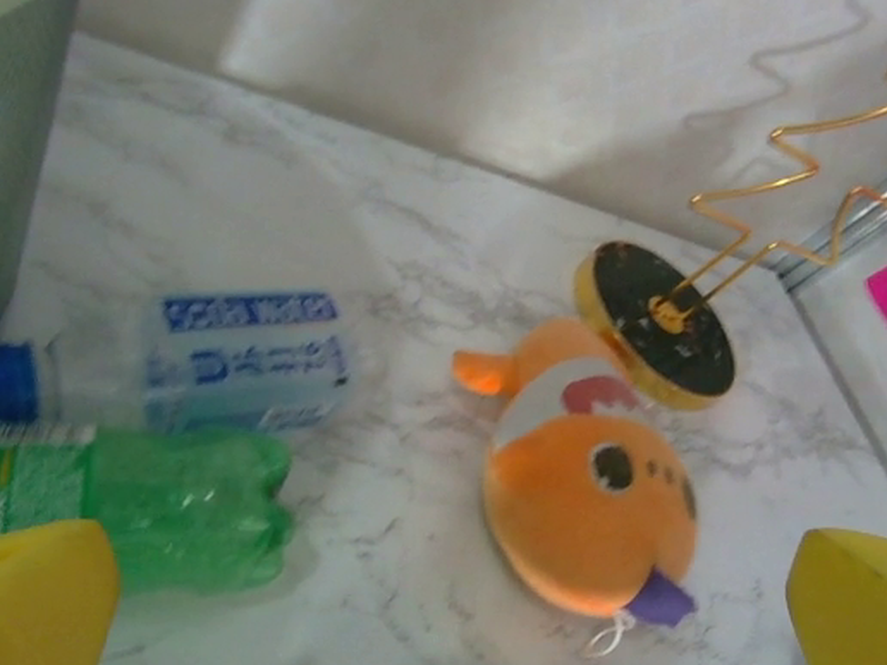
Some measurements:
Query: If the green plastic bottle near (193, 518) and the orange toy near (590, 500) were accidentally swapped, on which side of the green plastic bottle near (193, 518) would the orange toy then be, left or right?
Result: left
Query: If the orange toy were pushed directly away from the centre of the photo, which way would it move in the image, right or left?
Result: right
